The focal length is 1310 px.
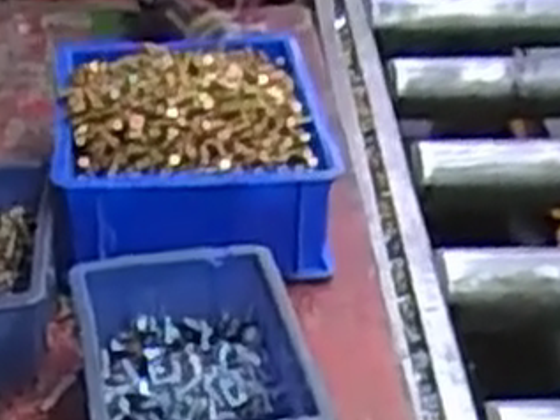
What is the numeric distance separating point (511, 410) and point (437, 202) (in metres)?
0.293

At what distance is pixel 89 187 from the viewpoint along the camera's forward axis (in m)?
0.656

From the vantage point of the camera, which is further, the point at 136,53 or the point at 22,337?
the point at 136,53

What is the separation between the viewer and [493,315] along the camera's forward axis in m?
0.799

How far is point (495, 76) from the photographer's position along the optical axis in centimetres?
106.7

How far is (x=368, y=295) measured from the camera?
69.1cm

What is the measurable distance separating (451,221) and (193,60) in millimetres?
276

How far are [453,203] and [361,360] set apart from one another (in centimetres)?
31.7

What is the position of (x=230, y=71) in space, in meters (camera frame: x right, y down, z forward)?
(-0.028, -0.079, 0.746)

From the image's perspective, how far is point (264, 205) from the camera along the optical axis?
0.661 m

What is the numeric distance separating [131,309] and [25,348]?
53 mm

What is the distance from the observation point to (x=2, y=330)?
597mm

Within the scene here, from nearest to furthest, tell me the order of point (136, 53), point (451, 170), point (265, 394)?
point (265, 394) → point (136, 53) → point (451, 170)

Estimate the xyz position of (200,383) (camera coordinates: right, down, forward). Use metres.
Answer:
(-0.035, 0.076, 0.569)

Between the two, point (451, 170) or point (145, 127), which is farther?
point (451, 170)

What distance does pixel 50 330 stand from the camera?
651mm

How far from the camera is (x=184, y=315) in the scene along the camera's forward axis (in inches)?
24.38

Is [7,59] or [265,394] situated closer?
[265,394]

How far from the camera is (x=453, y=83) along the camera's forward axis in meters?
1.069

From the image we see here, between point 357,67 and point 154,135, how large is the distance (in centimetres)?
38.4

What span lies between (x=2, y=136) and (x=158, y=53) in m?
0.151

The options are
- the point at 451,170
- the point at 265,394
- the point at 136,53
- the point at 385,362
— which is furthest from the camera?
the point at 451,170

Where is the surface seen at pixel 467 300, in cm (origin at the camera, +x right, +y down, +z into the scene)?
(11.2, 5.5, 79.6)
